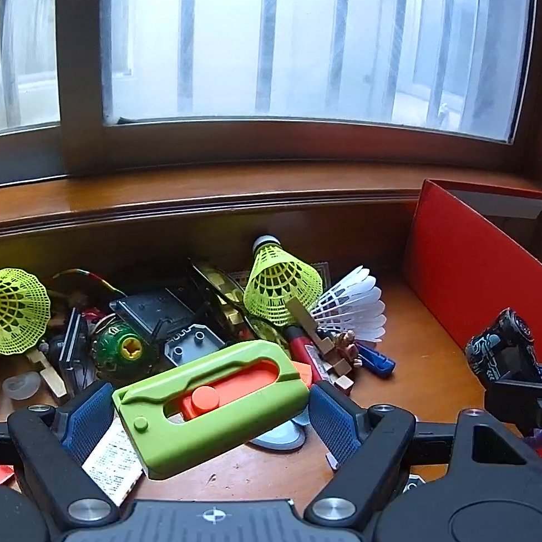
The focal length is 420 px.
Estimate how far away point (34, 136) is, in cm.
39.4
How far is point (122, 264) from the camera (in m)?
0.35
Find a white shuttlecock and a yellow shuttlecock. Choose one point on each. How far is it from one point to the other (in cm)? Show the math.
White shuttlecock: pixel (354, 307), depth ≈ 32.6 cm
Yellow shuttlecock: pixel (280, 277), depth ≈ 32.7 cm
Difference across the image ≈ 6.6 cm
Depth difference = 32.7 - 32.6 = 0.1 cm
Total distance = sqrt(difference across the image^2 + depth difference^2) = sqrt(6.6^2 + 0.1^2) = 6.6 cm
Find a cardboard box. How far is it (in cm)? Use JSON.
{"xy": [486, 249], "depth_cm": 30.3}
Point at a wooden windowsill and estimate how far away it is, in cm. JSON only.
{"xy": [243, 187], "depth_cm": 37.7}
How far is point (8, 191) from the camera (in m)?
0.37
